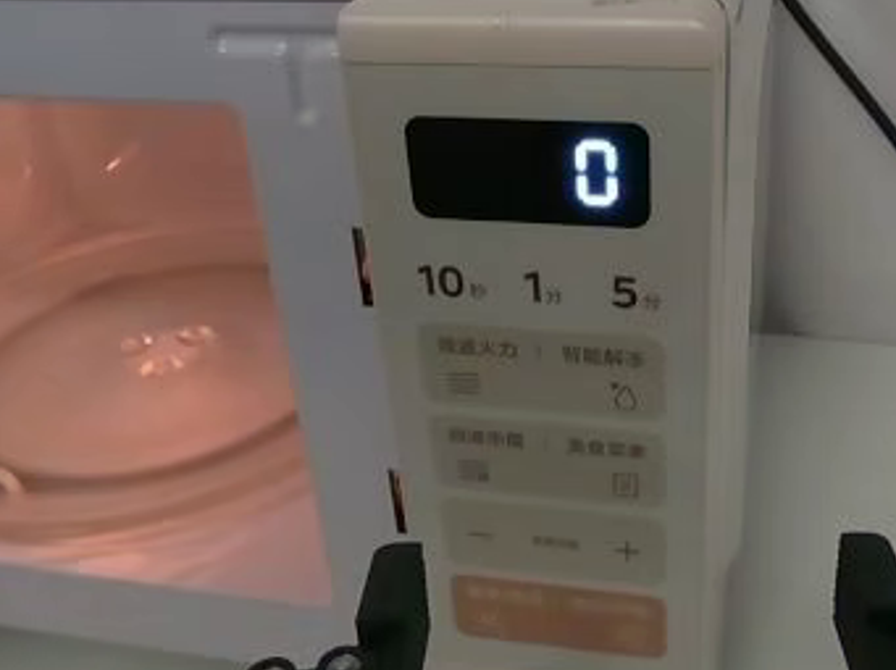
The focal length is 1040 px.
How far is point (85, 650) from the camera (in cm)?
38.5
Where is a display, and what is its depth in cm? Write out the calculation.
Pixel: (474, 169)
Opposite edges: (410, 168), (646, 176)
Size in the image = √((646 - 410)² + (176 - 168)²) = 236 px
Real size ≈ 5.1 cm
Depth = focal length · real size / size in the image = 1040 · 5.1 / 236 = 22.5 cm
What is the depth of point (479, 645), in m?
0.288
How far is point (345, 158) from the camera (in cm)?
22.8
